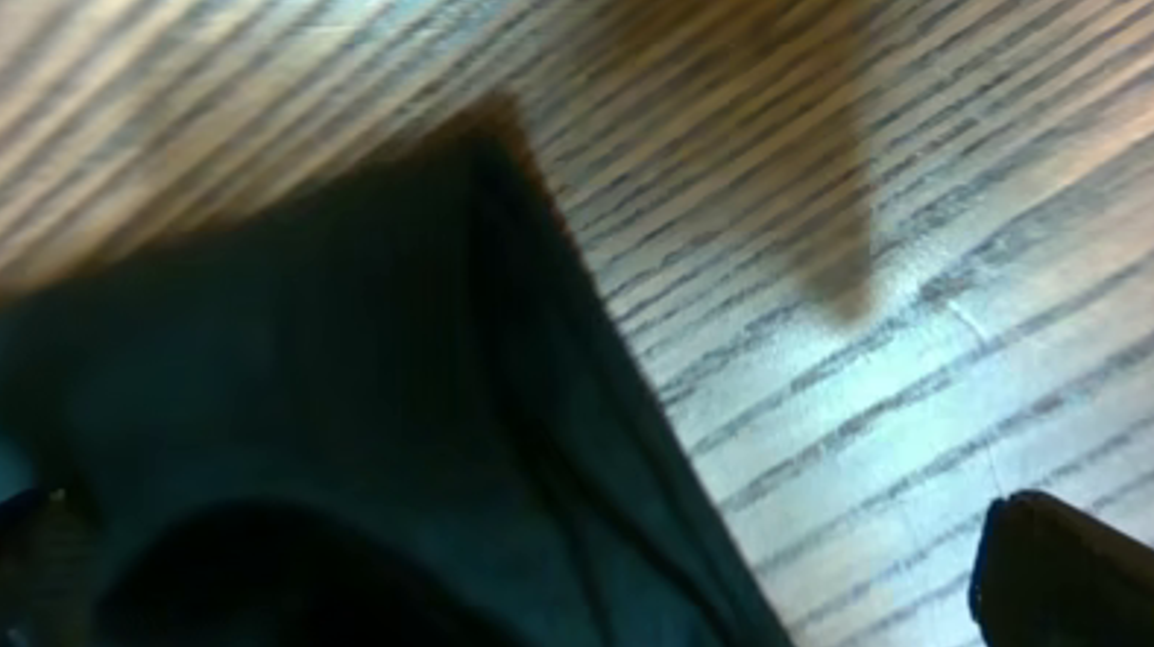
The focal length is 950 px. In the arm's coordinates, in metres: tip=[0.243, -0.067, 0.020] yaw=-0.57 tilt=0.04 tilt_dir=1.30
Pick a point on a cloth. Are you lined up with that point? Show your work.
Cloth: at (329, 396)
Spot straight below the gripper: (536, 375)
Offset right in the image: about -0.027 m
Offset up in the image: about -0.004 m
Image right, in the arm's axes = (cos(yaw), sin(yaw)) = (cos(-0.57), sin(-0.57)) = (0.842, -0.540)
Image up, in the arm's axes = (-sin(yaw), cos(yaw)) = (0.540, 0.842)
Move = offset right * image right + offset up * image up = -0.027 * (0.842, -0.540) + (-0.004) * (0.540, 0.842) = (-0.025, 0.011) m
New position = tip + move = (0.243, -0.067) + (-0.025, 0.011) = (0.218, -0.056) m
Distance to move = sqrt((-0.025)^2 + 0.011^2) = 0.027 m
Lined up (within 0.02 m)? 0.027 >= 0.02, so no
